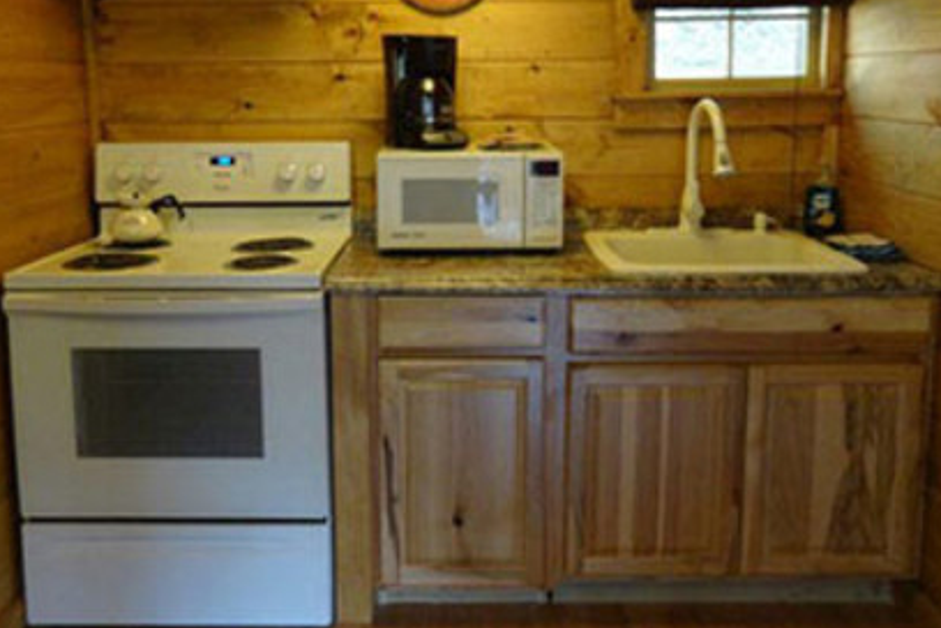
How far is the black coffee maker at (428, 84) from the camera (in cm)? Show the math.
Opposite edges: (423, 35), (423, 149)
Actual size ~ 32.0 cm
Size in the image = 149 - 35 = 114 px
Focal length ~ 790 px
Depth = focal length * actual size / size in the image = 790 * 32.0 / 114 = 221.8 cm
